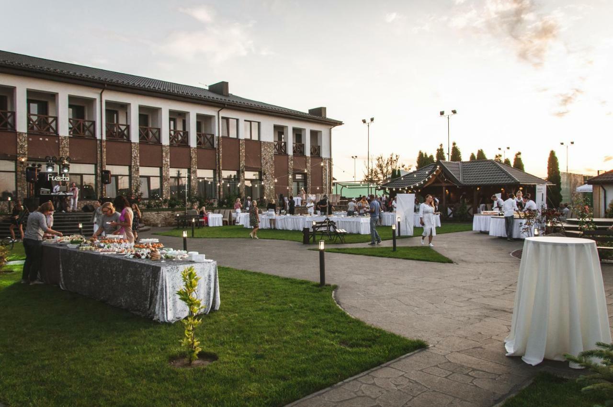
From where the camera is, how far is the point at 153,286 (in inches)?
239

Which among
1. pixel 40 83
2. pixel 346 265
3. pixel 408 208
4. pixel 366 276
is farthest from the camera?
pixel 40 83

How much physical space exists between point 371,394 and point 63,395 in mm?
2673

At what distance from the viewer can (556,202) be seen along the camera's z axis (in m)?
40.2

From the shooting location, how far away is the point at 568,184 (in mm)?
44125

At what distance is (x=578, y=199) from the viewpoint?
12211mm

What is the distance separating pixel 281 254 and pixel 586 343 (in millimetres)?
9619

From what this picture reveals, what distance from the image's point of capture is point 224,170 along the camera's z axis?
31.6 metres

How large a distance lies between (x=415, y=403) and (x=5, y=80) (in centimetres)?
2613

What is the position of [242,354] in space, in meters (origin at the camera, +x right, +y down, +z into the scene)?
(-0.70, 1.63, 4.63)

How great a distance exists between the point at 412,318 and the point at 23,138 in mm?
24017

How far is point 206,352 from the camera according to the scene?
4754 millimetres

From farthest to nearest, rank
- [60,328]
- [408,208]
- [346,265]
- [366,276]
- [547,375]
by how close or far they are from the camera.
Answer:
[408,208], [346,265], [366,276], [60,328], [547,375]

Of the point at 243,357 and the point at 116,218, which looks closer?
the point at 243,357

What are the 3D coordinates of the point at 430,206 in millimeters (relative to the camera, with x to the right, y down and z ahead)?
(4229, 90, 14664)

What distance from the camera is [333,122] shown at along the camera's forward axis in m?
38.5

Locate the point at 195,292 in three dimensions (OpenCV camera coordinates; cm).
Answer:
(-149, 119, 575)

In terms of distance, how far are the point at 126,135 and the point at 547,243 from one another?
1060 inches

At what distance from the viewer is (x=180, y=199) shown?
2906 centimetres

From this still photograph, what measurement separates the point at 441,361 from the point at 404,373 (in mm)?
519

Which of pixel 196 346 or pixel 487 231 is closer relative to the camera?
pixel 196 346

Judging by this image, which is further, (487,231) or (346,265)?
(487,231)

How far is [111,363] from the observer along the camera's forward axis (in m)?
4.46
